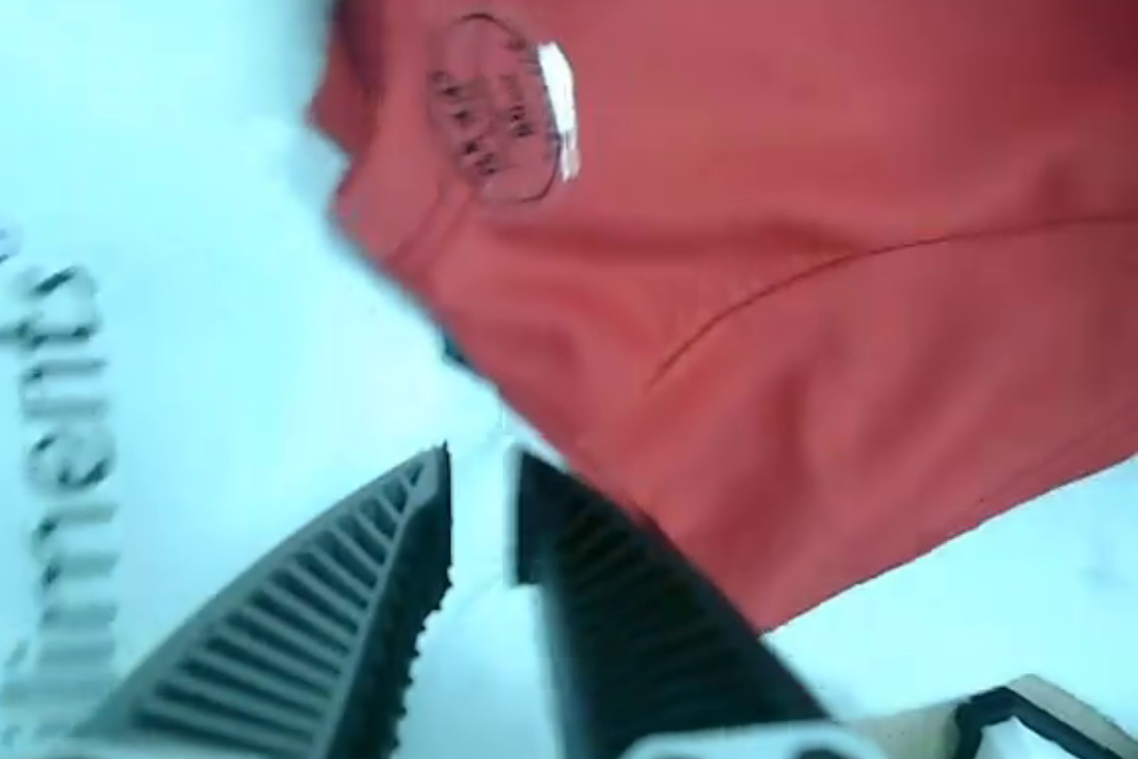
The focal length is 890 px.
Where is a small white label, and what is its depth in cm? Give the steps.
Position in the image: (557, 110)
Opposite edges: (550, 42), (575, 173)
Span in pixels = sqrt((575 - 550)^2 + (173 - 42)^2) = 133 px
Real span ≈ 2.8 cm
Depth = focal length * real span / span in pixels = 890 * 2.8 / 133 = 18.7 cm
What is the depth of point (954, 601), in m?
0.24
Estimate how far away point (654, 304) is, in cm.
20.7
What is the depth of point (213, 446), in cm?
17.0
